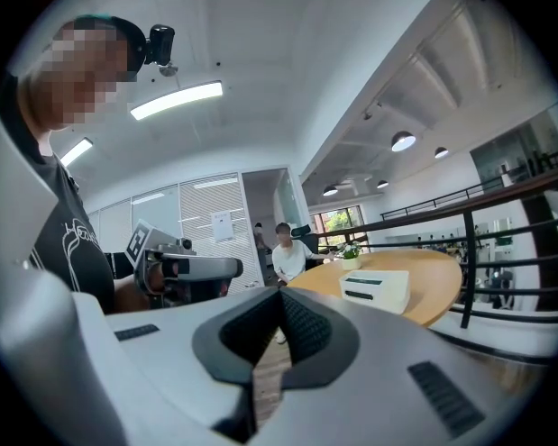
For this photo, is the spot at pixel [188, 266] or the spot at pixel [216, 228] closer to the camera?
the spot at pixel [188, 266]
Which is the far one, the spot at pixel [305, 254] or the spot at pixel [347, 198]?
the spot at pixel [347, 198]
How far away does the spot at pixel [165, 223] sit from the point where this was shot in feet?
about 5.0 feet
